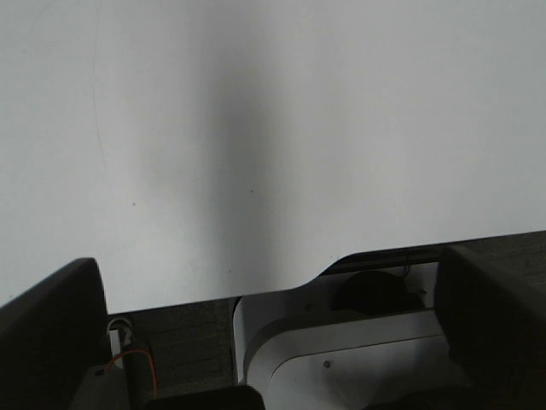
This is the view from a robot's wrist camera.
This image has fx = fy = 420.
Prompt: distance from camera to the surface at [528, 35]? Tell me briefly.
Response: 37.6 centimetres or so.

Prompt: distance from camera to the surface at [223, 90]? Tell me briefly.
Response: 33.6 centimetres or so.

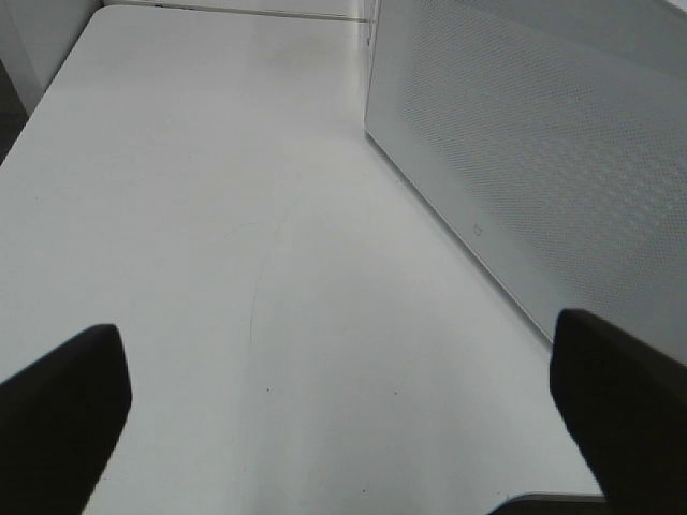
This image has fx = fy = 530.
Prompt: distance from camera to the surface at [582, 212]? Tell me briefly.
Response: 33.9 centimetres or so.

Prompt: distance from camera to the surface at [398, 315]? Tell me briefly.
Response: 42.5 centimetres or so.

